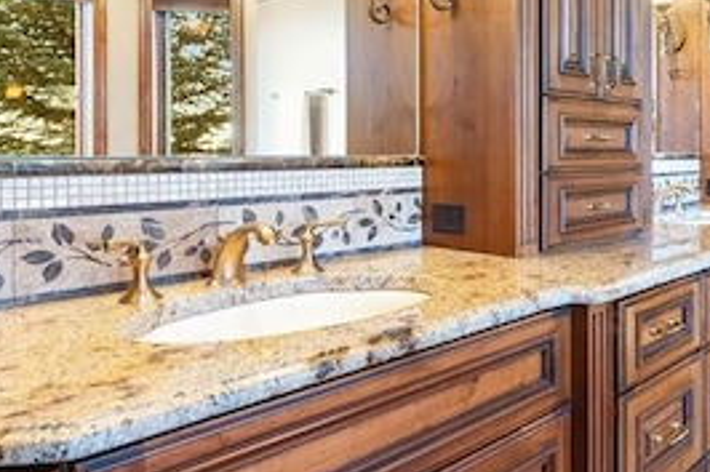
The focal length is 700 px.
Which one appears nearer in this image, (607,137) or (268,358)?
(268,358)

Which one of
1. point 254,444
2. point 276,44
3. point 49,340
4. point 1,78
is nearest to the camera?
point 254,444

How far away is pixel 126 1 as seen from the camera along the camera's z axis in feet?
4.44

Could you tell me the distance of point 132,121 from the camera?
4.52 ft

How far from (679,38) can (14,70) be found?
234 centimetres

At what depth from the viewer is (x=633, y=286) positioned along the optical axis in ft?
4.01

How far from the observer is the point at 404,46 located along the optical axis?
1704 mm

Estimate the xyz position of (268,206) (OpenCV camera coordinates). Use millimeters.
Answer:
(-155, -68, 1501)

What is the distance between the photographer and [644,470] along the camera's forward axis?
1.32 meters

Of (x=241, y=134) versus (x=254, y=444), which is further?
(x=241, y=134)

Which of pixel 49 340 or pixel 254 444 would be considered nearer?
pixel 254 444

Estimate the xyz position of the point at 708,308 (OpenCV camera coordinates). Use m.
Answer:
(0.81, 0.17, 1.48)

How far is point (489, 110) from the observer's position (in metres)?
1.54

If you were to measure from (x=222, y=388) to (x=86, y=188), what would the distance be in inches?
25.7

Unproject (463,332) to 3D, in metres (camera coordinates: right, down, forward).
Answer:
(0.16, 0.13, 1.00)

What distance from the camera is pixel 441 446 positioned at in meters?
1.01

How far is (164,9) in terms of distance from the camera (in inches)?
54.5

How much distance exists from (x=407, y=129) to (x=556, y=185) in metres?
0.40

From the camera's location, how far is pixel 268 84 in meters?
1.52

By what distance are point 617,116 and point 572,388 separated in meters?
0.84

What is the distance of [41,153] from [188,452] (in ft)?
2.31

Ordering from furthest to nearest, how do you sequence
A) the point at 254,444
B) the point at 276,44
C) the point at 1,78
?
the point at 276,44, the point at 1,78, the point at 254,444

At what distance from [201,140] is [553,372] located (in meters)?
0.79
